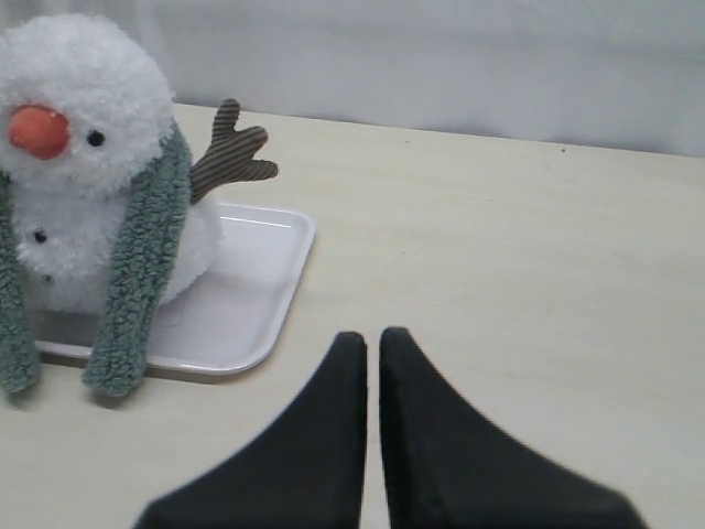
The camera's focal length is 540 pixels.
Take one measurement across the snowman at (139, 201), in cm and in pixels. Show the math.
Physical size: about 19.8 cm
Edges: (139, 45), (139, 384)
Size in pixels = 384 - 45 = 339 px
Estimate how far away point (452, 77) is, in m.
0.664
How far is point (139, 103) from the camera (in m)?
0.302
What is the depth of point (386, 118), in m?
0.708
